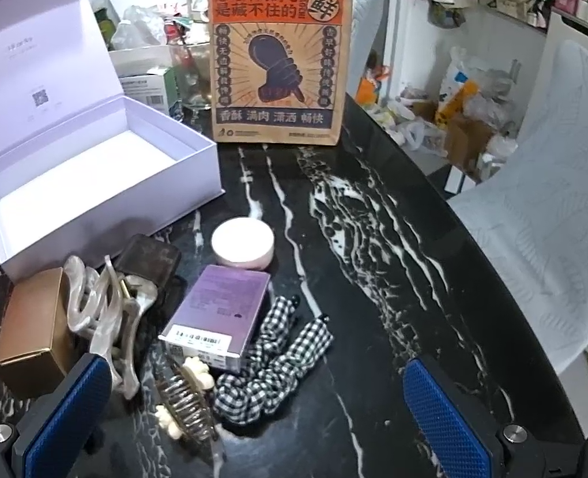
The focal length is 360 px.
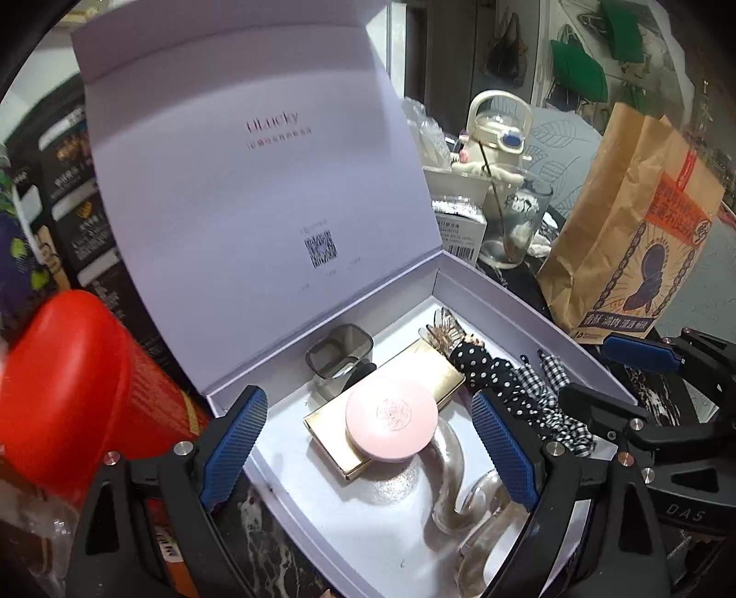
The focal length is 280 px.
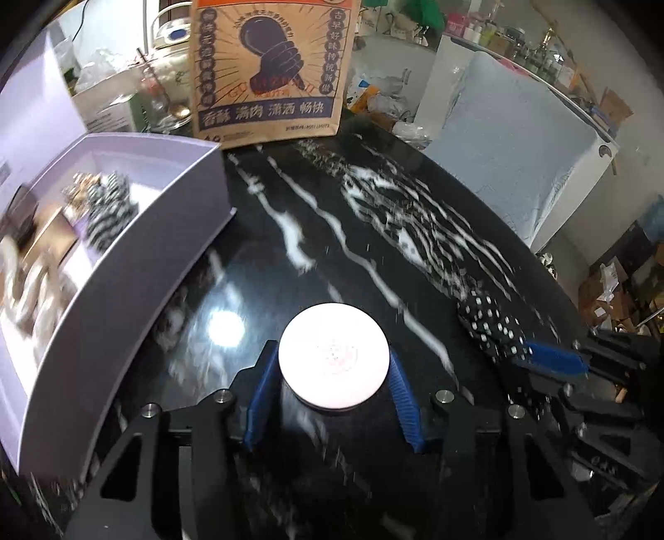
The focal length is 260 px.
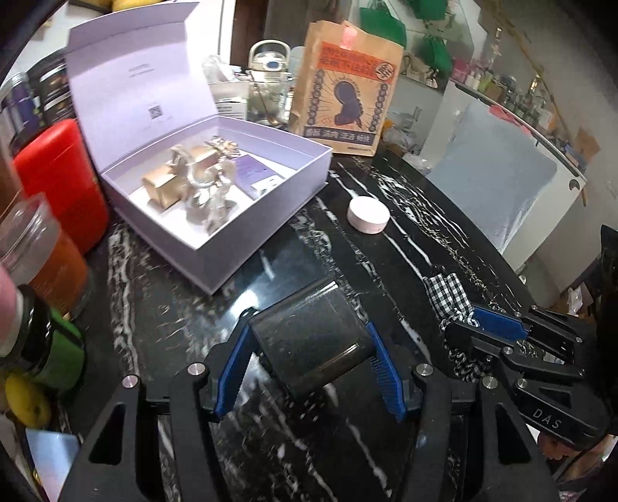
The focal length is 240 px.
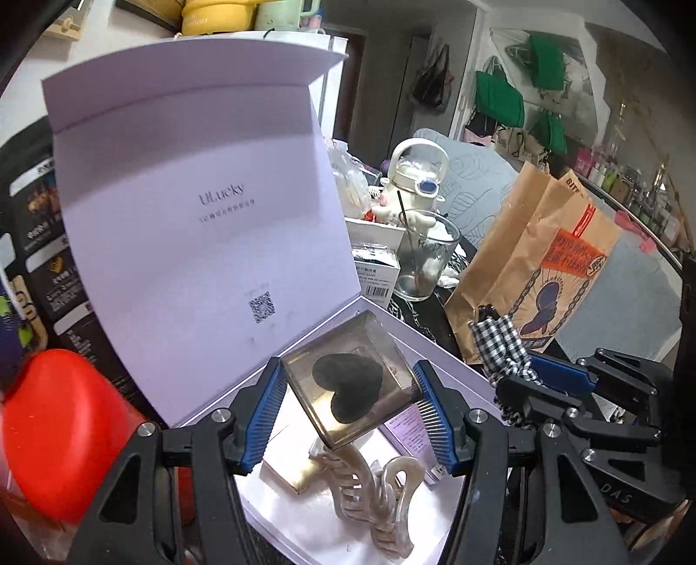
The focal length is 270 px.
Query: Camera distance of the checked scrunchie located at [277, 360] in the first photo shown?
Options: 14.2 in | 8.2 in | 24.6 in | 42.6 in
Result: 8.2 in
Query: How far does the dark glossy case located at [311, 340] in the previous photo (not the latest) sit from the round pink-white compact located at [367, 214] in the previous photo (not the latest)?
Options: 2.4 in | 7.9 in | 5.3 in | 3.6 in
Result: 7.9 in
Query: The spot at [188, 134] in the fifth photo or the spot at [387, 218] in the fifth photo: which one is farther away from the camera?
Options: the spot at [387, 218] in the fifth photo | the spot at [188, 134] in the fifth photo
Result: the spot at [387, 218] in the fifth photo
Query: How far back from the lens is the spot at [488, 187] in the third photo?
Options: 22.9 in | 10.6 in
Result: 22.9 in
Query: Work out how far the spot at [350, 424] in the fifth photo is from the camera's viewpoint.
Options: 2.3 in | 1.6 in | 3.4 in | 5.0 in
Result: 3.4 in
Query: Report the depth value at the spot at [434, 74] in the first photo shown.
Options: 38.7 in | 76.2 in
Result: 76.2 in
